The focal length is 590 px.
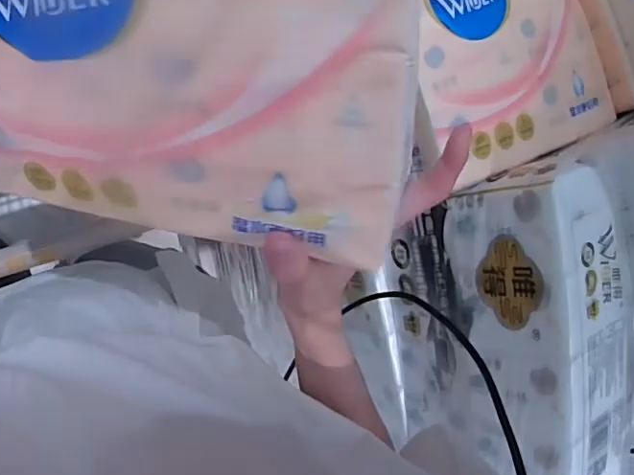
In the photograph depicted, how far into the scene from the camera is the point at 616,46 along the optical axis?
0.538 meters

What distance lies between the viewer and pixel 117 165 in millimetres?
298

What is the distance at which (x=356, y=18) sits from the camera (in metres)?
0.214

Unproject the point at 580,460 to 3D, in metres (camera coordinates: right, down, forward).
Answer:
(0.235, 0.186, 0.437)

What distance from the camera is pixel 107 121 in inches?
10.94

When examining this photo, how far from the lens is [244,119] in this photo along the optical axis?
259 millimetres

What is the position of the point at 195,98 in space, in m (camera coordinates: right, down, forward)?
(-0.054, -0.063, 0.256)

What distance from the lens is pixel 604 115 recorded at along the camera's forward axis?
54.9 centimetres

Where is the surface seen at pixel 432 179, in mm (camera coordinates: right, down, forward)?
(67, -31, 332)

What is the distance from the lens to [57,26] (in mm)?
241

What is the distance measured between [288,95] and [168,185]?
3.56 inches

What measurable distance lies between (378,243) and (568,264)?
0.215 metres

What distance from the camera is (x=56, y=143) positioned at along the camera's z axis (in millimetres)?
297

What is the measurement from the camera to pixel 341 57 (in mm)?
226
